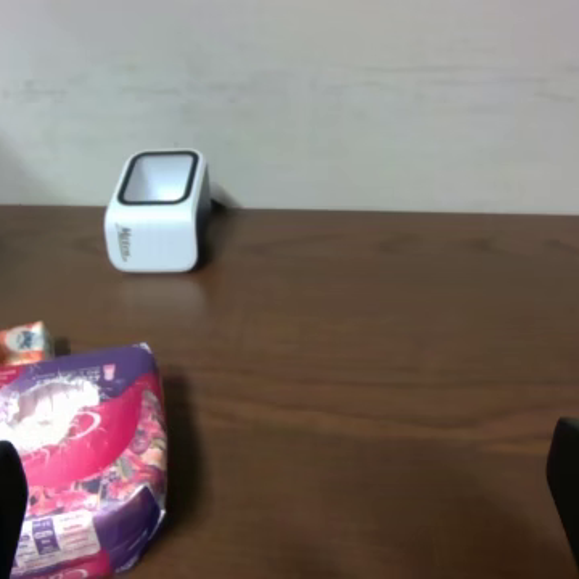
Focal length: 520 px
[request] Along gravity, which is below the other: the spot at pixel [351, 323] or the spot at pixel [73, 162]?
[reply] the spot at pixel [351, 323]
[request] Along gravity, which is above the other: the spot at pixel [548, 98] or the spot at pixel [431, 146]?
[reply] the spot at pixel [548, 98]
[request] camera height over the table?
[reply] 244 mm
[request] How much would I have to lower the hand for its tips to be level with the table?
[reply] 165 mm
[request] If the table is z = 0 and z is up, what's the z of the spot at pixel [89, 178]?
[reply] 36 mm
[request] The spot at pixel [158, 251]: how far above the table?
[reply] 26 mm
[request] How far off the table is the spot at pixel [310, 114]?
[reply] 109 mm
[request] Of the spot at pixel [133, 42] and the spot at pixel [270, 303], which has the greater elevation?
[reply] the spot at pixel [133, 42]
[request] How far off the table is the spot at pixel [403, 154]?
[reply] 67 mm
